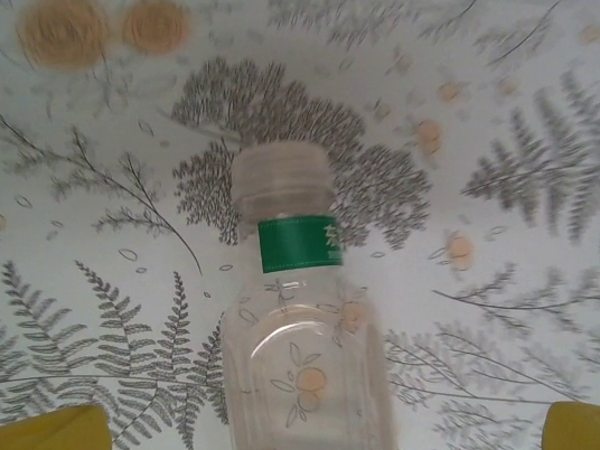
Could you work out the full three-part move from my fingertips to the green tag (centimetres)?
0.6 cm left / 1.1 cm up / 7.5 cm forward.
